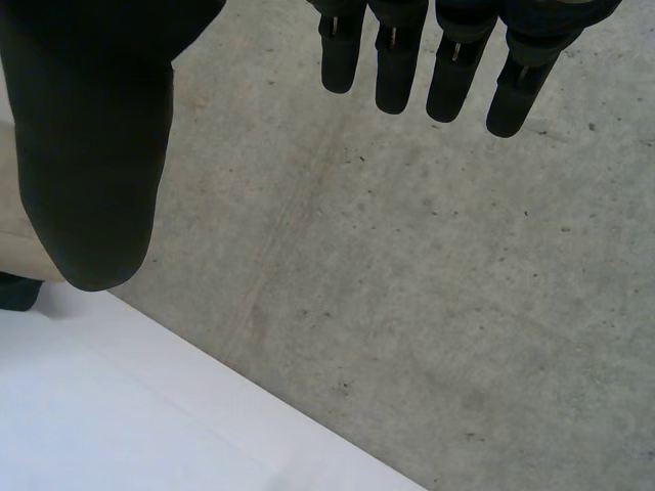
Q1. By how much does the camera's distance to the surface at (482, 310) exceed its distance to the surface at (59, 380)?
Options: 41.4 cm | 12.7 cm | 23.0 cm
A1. 12.7 cm

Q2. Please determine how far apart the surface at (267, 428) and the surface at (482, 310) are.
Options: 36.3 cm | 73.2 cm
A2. 36.3 cm

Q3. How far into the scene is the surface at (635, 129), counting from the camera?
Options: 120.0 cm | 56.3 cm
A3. 56.3 cm

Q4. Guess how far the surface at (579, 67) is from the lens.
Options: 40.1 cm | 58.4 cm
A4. 58.4 cm

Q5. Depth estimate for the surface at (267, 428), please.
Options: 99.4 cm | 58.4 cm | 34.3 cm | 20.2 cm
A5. 58.4 cm

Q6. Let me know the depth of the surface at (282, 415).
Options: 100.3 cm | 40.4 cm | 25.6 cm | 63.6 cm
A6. 63.6 cm

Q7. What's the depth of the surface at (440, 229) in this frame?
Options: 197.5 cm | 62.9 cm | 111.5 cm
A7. 62.9 cm

